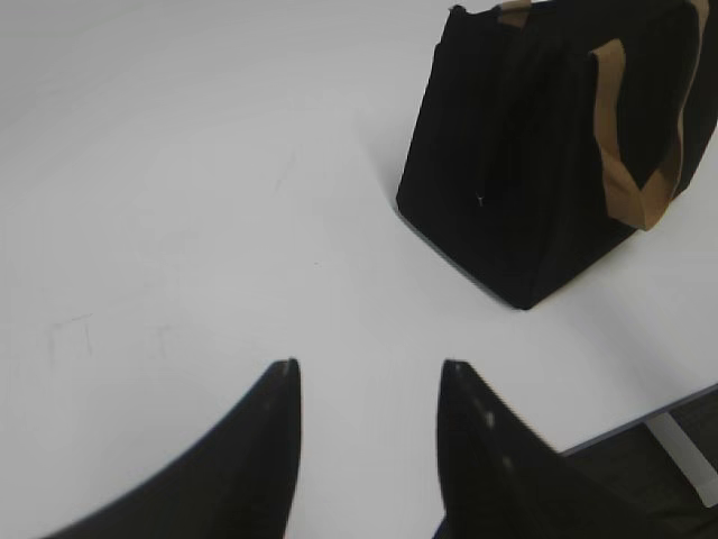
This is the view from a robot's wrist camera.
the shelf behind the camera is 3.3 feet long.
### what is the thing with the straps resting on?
a white table

### Hey, which is nearer the camera, the bag at (526, 156) or the surface at (187, 166)? Format: JSON
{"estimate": "bag at (526, 156)"}

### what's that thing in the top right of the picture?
a black bag with tan straps

### Based on this photo, what's the distance between the surface at (187, 166) and the surface at (288, 69)? Answer in cm. Roughly is fine. Format: JSON
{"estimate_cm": 20}

### From the surface at (442, 96), how far is the bag at (526, 156)? Answer in cm. Roughly is fine. Format: JSON
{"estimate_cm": 8}

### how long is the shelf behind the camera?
the shelf is 3.3 feet long.

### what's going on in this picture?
a black bag with tan straps sits on a white table, with the two dark fingers of a gripper reaching in from the bottom.

